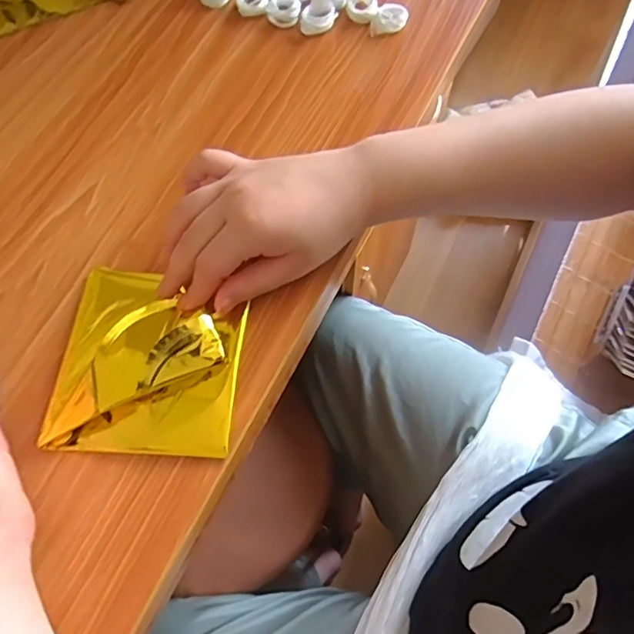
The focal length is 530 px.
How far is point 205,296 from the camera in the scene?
0.342 m

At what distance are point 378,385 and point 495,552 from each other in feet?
0.708

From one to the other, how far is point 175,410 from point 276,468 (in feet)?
0.996

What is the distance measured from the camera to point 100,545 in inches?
11.94

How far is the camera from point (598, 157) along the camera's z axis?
364 mm

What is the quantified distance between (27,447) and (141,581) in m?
0.107

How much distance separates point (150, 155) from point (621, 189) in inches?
13.89

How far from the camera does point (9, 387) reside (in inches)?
13.35

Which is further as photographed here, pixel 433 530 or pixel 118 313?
pixel 433 530

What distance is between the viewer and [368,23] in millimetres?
466

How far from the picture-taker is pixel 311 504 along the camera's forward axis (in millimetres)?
614

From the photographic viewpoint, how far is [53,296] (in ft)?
1.224

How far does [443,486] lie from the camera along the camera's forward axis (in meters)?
0.495

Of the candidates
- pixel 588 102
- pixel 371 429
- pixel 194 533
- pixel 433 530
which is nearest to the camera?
pixel 194 533

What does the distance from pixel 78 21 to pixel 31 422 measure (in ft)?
1.186

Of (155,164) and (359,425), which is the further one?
(359,425)

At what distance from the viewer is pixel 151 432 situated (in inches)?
12.92

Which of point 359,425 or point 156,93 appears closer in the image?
point 156,93

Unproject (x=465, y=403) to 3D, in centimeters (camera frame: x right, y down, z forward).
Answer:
(15.0, 8.8, 53.6)

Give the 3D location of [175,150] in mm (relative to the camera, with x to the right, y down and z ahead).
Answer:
(-113, -133, 421)

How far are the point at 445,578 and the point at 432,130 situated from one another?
0.352 m

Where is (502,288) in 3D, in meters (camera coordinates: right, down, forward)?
(0.426, -0.066, 1.212)

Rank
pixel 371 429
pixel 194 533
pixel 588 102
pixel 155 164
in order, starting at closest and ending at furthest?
pixel 194 533, pixel 588 102, pixel 155 164, pixel 371 429
